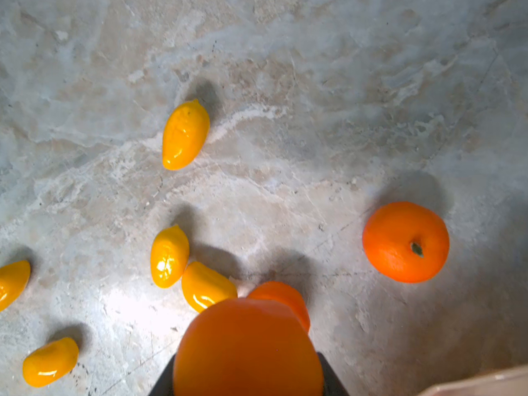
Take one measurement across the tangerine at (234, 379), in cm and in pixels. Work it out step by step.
Real size ~ 3.8 cm
Edges: (173, 379), (323, 379)
Apparent size = 323 - 173 = 150 px
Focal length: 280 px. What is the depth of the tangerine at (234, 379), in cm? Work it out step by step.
Distance from the camera = focal length * real size / apparent size = 280 * 3.8 / 150 = 7.1 cm
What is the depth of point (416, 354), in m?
0.183
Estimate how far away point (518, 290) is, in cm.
17.2
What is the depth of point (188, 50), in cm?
17.1
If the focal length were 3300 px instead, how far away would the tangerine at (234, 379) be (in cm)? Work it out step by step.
Distance from the camera = focal length * real size / apparent size = 3300 * 3.8 / 150 = 83.6 cm
